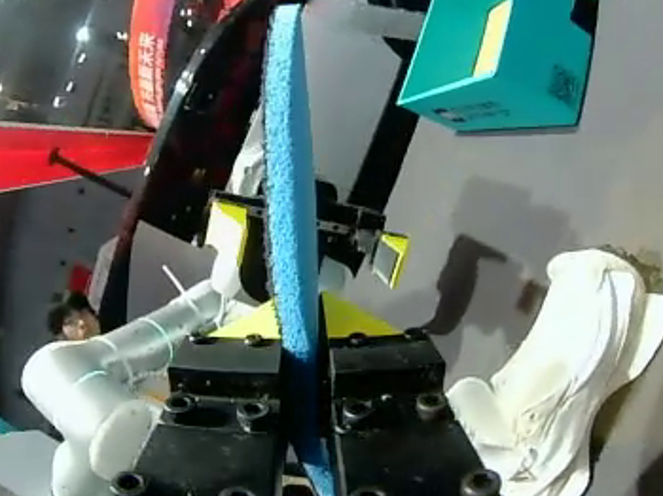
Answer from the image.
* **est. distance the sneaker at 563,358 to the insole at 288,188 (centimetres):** 26.9
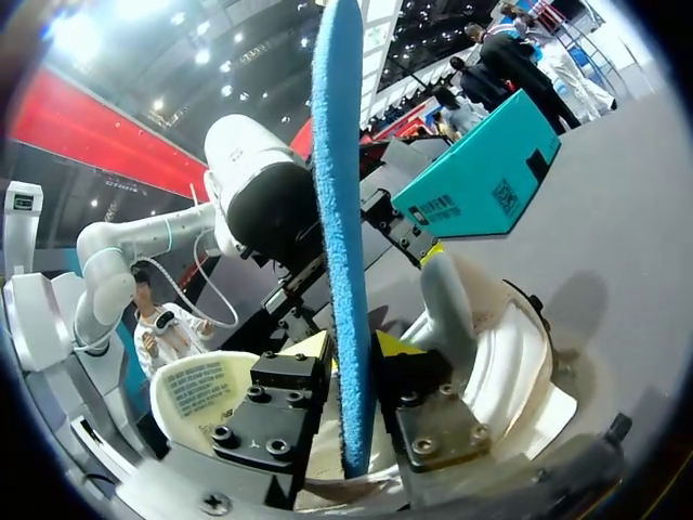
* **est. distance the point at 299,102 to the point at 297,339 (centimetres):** 746.9
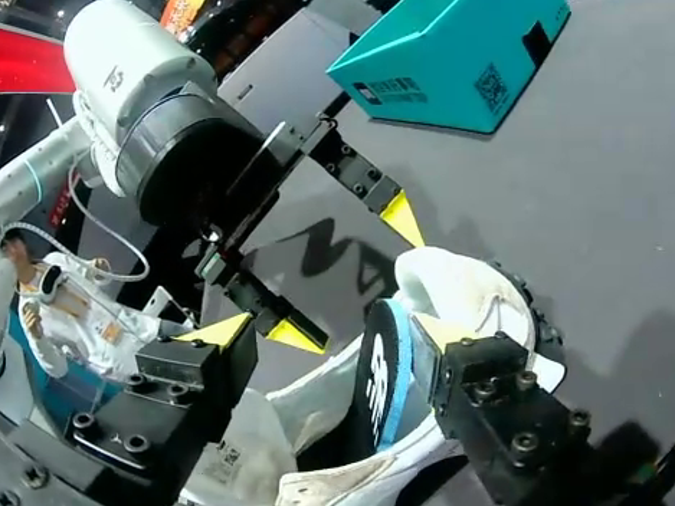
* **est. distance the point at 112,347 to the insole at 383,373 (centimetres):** 140.2
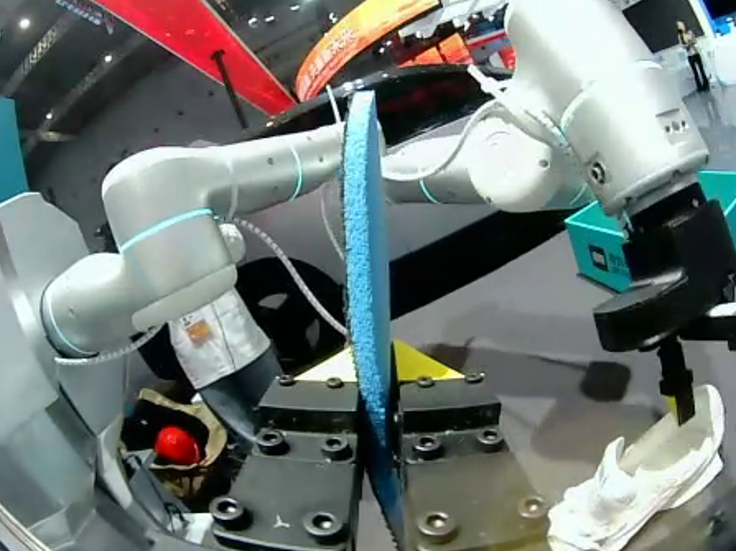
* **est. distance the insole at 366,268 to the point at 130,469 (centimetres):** 118.0
